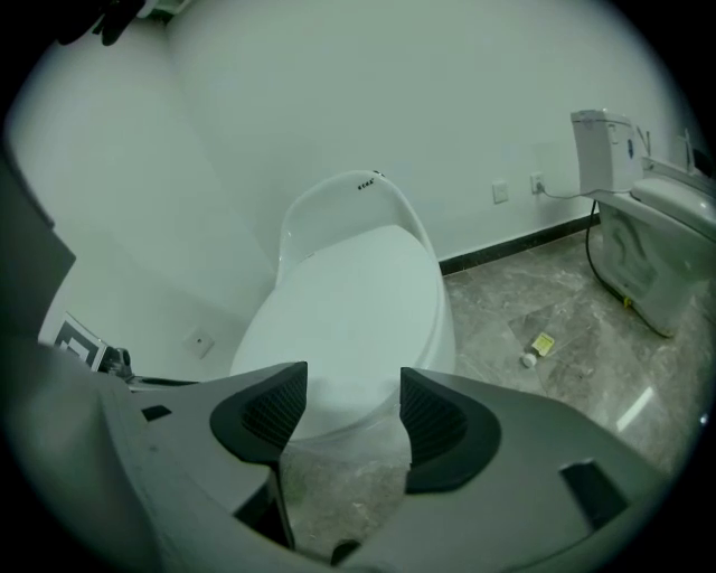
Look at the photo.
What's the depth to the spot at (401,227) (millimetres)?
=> Estimated at 363 millimetres.
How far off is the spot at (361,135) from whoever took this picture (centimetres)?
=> Approximately 54.5 centimetres.
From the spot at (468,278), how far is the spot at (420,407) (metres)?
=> roughly 0.837 metres
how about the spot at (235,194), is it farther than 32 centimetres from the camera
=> Yes
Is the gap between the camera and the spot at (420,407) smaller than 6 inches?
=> Yes
